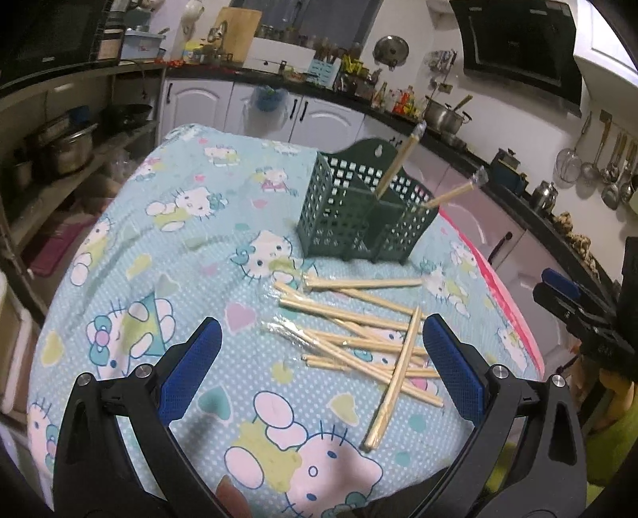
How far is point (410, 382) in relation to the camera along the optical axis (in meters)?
0.22

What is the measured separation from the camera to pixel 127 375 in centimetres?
13.5

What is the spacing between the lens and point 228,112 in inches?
46.50

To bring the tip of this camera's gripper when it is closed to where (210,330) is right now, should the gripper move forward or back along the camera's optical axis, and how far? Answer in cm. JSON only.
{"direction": "back", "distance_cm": 3.2}

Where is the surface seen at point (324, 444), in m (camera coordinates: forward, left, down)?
(0.152, -0.005, 0.151)

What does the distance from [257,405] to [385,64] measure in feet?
7.46

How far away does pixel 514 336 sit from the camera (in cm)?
33.0

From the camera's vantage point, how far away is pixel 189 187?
0.36 metres

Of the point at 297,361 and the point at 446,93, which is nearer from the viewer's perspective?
the point at 297,361

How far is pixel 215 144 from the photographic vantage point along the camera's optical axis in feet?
1.74

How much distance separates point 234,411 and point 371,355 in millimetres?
145

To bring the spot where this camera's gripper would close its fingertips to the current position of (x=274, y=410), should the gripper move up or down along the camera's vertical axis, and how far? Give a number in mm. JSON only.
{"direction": "down", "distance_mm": 90}

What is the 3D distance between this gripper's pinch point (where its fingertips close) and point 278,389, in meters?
0.10

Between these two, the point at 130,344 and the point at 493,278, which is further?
the point at 493,278

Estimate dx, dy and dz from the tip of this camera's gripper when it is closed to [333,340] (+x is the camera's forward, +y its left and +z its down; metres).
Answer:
(0.104, -0.015, 0.052)

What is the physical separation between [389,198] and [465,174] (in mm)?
564

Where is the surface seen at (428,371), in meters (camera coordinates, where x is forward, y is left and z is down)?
(0.230, -0.122, 0.130)

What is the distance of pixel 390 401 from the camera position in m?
0.18

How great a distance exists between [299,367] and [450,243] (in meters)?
0.46

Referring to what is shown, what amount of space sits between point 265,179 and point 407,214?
0.28 meters

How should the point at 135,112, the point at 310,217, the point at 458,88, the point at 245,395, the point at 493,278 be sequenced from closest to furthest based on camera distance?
the point at 245,395 → the point at 310,217 → the point at 493,278 → the point at 135,112 → the point at 458,88

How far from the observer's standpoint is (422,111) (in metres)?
1.53

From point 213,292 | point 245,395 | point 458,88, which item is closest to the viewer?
point 245,395

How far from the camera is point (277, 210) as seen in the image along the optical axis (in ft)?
1.26

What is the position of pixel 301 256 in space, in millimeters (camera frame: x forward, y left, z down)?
(320, 23, 3)

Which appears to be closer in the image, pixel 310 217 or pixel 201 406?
pixel 201 406

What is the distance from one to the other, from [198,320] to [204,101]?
4.564 feet
